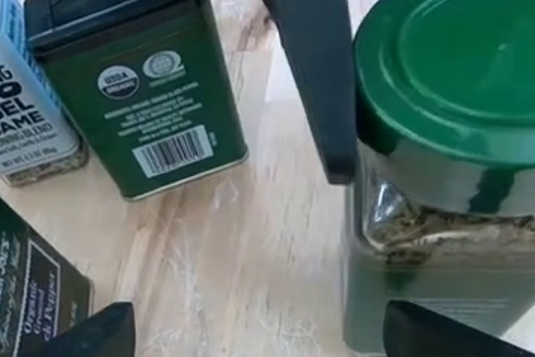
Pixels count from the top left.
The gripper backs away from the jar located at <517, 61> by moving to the left.
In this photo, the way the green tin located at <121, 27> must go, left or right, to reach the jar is right.
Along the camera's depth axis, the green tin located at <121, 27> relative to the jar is farther.
